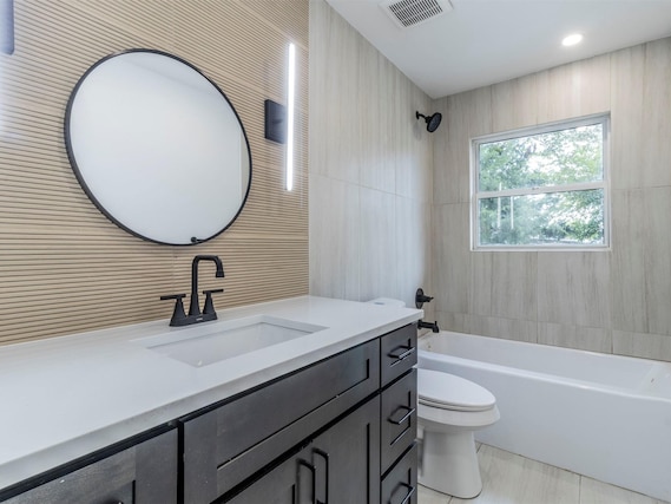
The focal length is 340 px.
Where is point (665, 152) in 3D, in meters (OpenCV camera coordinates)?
(2.10, -0.63, 2.23)

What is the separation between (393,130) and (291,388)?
216 centimetres

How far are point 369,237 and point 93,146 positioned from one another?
5.06ft

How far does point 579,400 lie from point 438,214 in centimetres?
172

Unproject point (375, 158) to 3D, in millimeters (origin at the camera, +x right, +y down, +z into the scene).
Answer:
(264, -618, 2292)

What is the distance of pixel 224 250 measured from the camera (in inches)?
53.0

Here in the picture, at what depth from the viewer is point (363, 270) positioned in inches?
84.2

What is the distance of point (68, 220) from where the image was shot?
94 centimetres

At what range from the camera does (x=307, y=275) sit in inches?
68.5

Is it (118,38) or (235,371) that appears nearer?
(235,371)

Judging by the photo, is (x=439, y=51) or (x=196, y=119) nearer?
(x=196, y=119)

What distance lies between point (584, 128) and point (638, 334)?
4.88 ft

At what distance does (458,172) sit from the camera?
9.82ft

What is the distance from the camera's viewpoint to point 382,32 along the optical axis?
2.15m

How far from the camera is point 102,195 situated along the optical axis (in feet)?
3.30

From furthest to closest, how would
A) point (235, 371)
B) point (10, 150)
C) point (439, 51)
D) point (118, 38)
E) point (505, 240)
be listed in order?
point (505, 240) → point (439, 51) → point (118, 38) → point (10, 150) → point (235, 371)

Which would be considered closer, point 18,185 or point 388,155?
point 18,185

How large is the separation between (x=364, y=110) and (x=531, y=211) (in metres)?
1.57

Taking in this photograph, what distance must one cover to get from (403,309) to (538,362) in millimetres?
1877

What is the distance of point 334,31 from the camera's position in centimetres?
195

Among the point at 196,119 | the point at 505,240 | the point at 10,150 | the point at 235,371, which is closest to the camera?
the point at 235,371

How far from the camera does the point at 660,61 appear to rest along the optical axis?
2227 millimetres

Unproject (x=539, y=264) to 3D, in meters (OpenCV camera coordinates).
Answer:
(1.55, 0.10, 2.65)
